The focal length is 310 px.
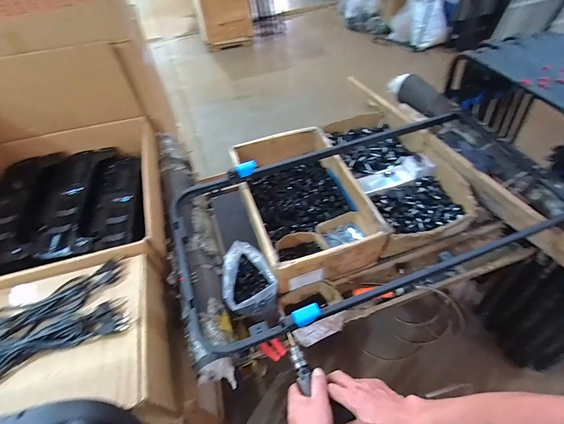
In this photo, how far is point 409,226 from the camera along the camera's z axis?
3.290 ft

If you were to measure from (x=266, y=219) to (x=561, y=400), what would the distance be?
2.608 feet

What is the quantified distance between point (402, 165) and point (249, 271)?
719mm

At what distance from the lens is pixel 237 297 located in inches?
33.39

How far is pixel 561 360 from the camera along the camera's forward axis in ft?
4.571

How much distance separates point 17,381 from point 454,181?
1272 mm

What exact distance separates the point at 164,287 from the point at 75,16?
797 millimetres

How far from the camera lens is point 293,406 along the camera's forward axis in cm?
56.2

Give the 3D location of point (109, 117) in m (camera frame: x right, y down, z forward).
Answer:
(-0.599, -0.328, 1.070)

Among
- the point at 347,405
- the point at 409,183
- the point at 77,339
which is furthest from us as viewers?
the point at 409,183

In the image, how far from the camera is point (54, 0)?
83.2 cm

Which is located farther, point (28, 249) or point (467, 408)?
point (28, 249)

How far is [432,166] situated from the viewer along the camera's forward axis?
1091mm

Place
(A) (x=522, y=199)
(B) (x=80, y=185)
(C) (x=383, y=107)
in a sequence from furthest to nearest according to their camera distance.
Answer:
(C) (x=383, y=107)
(B) (x=80, y=185)
(A) (x=522, y=199)

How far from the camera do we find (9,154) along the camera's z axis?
40.94 inches

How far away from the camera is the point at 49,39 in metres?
0.886

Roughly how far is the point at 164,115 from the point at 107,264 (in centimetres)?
75.5

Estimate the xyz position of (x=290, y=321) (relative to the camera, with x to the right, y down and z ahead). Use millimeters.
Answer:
(18, 225, 633)

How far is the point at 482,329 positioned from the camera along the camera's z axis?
1.525 m

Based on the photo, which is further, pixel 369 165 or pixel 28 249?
pixel 369 165

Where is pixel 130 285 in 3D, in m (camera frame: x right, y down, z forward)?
(-0.352, 0.170, 0.715)

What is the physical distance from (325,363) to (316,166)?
0.945 metres

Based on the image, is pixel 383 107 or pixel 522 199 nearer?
pixel 522 199
